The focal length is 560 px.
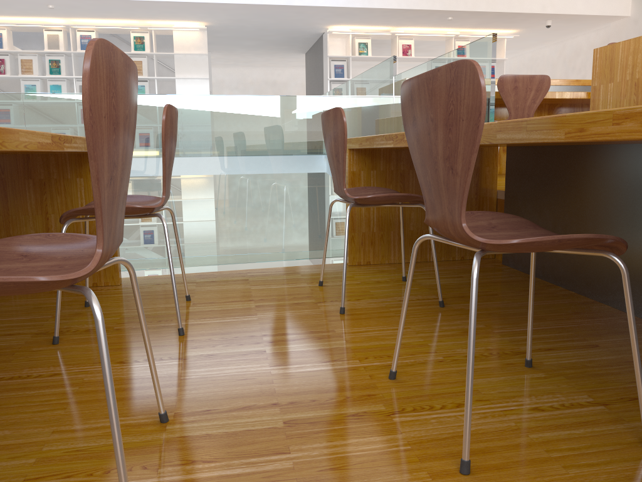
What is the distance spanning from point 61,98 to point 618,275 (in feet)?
7.36

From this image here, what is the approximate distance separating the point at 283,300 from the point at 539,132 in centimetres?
125

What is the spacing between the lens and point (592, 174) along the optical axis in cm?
200

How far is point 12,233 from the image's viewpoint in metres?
2.24

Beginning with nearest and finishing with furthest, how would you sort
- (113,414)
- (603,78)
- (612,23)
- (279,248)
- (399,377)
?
1. (113,414)
2. (399,377)
3. (603,78)
4. (279,248)
5. (612,23)

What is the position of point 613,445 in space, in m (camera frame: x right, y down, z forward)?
(0.54, 0.38, 1.03)

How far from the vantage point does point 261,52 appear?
1011 cm

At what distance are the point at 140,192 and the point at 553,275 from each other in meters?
1.78

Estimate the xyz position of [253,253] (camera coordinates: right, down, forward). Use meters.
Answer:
(-0.32, 0.06, 2.61)

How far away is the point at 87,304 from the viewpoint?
2022 millimetres

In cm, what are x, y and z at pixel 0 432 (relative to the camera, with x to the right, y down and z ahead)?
(-64, 38, 112)

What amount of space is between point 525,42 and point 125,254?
8.99 metres

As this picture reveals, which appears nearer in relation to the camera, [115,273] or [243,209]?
[115,273]

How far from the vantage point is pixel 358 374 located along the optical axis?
4.52ft

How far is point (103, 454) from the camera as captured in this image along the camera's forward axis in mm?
1031

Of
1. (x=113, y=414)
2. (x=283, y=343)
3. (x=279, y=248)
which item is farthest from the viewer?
(x=279, y=248)

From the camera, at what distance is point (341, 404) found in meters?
1.22

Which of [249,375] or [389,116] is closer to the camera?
[249,375]

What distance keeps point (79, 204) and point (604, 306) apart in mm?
2038

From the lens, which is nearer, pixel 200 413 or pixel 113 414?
pixel 113 414

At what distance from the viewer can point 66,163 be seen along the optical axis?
7.34 feet

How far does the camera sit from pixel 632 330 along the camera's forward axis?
39.8 inches

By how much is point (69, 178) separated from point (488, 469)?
1.94 metres
